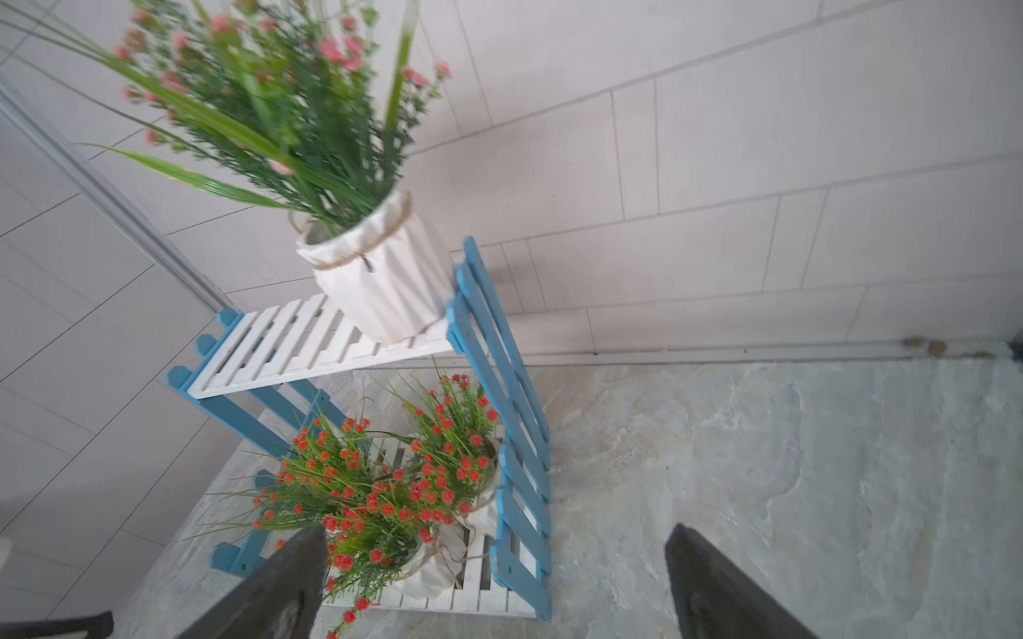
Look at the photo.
Measure the width of the white ribbed pot at (385, 267) from the image. Report lengths in m. -> 0.084
Give the depth of the white ribbed pot at (385, 267) relative to the camera. Report lengths in m. -> 0.231
